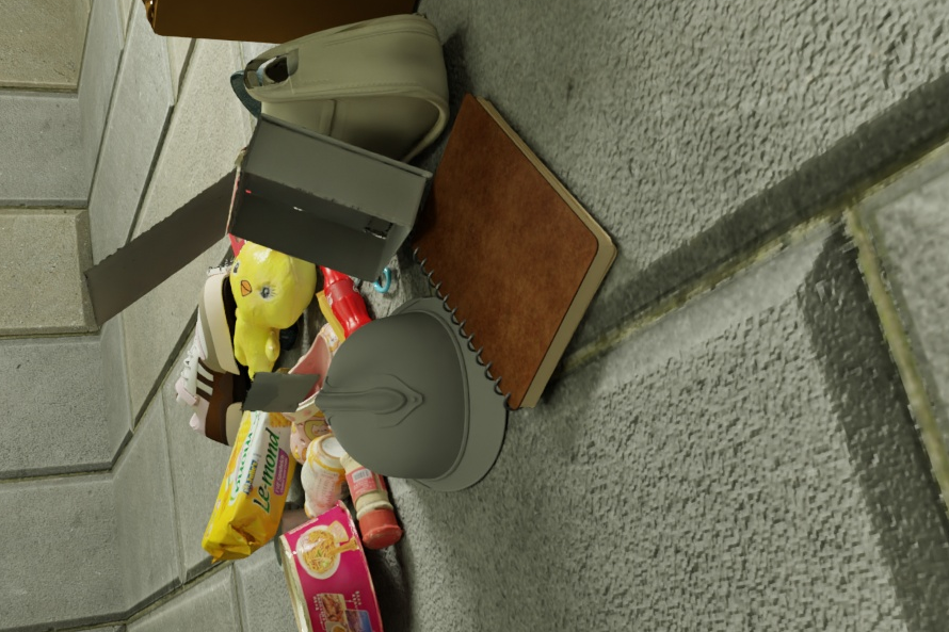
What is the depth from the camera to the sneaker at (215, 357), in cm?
138.3
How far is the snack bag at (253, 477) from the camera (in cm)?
125.4
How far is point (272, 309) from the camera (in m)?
1.180
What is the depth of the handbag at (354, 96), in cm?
92.2
